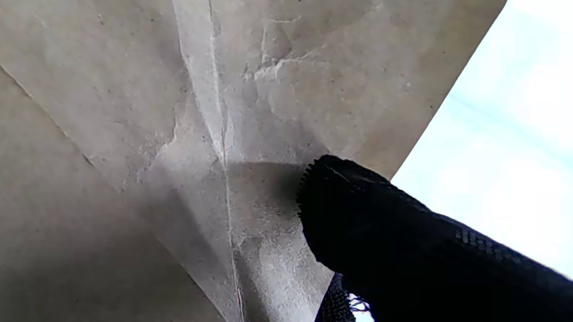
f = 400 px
Question: distance camera the spot at (525,121)
A rough figure will do. Don't use digits.
Answer: Seventy-seven centimetres

Question: What is the distance between the camera and the spot at (569,200)? A rough figure will do. Don't use digits.
Answer: Seventy-six centimetres

Question: In this picture, how far from the camera is the spot at (47,259)? A rough figure will do. Don't use digits.
Answer: Eight centimetres

Question: Is the spot at (394,21) farther from the camera than the spot at (229,217), or is it the other way around?
Answer: The spot at (394,21)

